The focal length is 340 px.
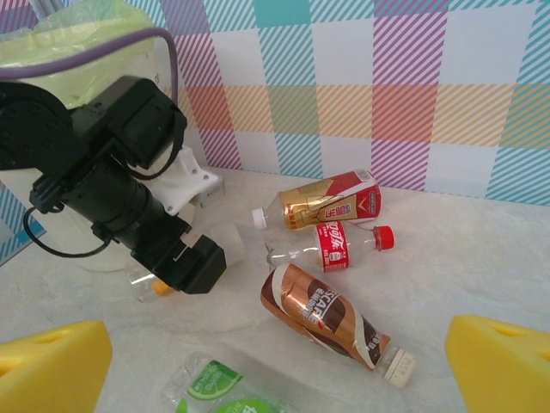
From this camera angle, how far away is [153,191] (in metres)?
0.359

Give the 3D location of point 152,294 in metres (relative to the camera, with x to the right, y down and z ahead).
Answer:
(-0.159, 0.117, 0.452)

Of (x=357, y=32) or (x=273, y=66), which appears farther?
(x=273, y=66)

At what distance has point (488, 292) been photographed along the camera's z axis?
37.9 cm

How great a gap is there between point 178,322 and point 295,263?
162 millimetres

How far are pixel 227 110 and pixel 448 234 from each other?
0.428m

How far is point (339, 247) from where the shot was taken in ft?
1.320

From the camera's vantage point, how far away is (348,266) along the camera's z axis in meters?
0.419

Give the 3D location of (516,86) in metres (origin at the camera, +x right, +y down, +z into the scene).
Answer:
(0.307, -0.151, 0.417)

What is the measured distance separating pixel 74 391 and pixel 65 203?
231mm

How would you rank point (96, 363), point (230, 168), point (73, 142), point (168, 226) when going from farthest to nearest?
point (230, 168), point (168, 226), point (73, 142), point (96, 363)

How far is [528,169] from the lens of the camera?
1.533 ft

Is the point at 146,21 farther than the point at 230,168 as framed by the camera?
No

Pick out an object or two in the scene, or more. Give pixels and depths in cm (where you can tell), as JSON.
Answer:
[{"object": "brown bottle", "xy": [322, 314], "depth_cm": 33.2}, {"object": "plaid wall", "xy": [412, 86], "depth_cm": 46.9}, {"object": "red-label bottle", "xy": [331, 246], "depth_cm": 40.3}, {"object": "gold-and-red bottle", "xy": [331, 200], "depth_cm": 46.5}, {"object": "green-label bottle", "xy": [224, 388], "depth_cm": 28.7}, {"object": "bin", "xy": [87, 35]}]

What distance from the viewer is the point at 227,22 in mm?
529

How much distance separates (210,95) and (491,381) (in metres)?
0.627

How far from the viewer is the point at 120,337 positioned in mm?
411

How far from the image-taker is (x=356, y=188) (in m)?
0.466
